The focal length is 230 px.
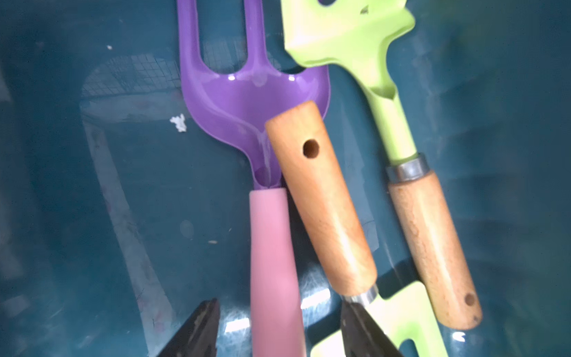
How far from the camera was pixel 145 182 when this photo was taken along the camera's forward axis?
10.7 centimetres

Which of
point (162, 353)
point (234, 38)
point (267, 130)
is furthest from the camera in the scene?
point (234, 38)

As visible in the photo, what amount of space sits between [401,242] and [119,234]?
0.484ft

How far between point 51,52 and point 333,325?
18.2 centimetres

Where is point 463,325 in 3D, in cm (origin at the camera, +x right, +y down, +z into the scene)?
(9.2, 7.2, 12.2)

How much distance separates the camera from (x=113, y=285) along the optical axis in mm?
105

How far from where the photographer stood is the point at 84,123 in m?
0.101

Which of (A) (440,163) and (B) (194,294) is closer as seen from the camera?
(B) (194,294)

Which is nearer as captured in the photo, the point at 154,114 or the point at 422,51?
the point at 154,114

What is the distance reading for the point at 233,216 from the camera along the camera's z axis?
0.380 ft

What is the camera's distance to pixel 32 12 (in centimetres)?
9.3

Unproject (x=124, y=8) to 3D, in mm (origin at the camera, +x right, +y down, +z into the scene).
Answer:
(-73, -72, 102)

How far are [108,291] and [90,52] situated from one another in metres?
0.102

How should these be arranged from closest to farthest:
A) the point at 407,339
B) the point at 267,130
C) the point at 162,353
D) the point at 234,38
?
the point at 162,353 < the point at 267,130 < the point at 234,38 < the point at 407,339

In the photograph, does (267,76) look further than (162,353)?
Yes

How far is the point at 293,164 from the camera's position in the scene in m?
0.090

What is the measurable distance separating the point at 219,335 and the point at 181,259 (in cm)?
4.2

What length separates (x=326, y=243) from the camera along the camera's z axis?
96 millimetres

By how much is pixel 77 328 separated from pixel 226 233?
0.253ft

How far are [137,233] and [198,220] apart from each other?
0.028 metres

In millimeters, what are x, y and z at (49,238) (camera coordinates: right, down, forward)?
(-104, 25, 98)

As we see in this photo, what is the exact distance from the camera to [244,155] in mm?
116

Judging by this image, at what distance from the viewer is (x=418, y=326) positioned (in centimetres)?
13.0
